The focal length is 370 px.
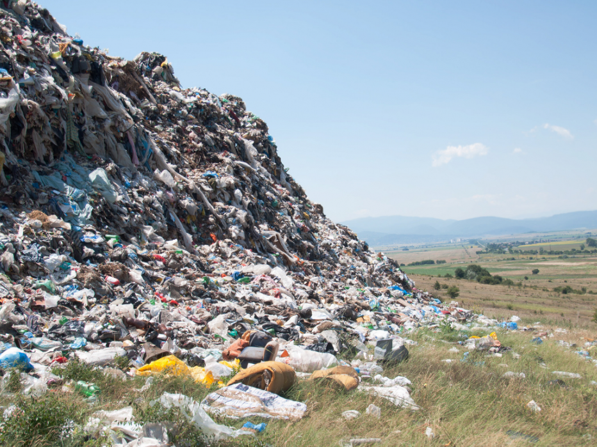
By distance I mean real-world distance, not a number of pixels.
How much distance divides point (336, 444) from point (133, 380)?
2151mm

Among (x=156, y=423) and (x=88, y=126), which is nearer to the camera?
(x=156, y=423)

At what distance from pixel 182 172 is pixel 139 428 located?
10.4 meters

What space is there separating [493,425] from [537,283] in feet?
169

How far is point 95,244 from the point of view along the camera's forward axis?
7.32m

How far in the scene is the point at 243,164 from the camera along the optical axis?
15046 millimetres

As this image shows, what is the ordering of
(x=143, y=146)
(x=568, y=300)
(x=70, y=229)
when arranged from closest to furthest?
(x=70, y=229)
(x=143, y=146)
(x=568, y=300)

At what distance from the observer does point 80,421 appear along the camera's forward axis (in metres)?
2.69

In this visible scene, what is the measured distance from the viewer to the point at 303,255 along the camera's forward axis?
14078 millimetres

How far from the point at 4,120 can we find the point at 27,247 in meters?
2.79

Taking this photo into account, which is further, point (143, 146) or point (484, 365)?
point (143, 146)

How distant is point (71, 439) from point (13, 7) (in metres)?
11.5

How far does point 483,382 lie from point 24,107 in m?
9.51

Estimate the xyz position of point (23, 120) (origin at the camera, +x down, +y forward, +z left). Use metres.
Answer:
(-2.08, 7.49, 5.54)

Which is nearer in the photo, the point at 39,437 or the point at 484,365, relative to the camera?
the point at 39,437

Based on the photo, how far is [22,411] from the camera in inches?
103

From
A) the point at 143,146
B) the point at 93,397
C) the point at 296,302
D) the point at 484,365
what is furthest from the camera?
the point at 143,146

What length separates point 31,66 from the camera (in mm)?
8324

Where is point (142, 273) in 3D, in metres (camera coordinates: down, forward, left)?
(0.99, 7.37, 3.09)

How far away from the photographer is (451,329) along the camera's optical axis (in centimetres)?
861

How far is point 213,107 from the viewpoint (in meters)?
16.7

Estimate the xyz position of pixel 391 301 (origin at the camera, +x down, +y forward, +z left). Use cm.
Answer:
(251, 1194, -298)

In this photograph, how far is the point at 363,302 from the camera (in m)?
10.3
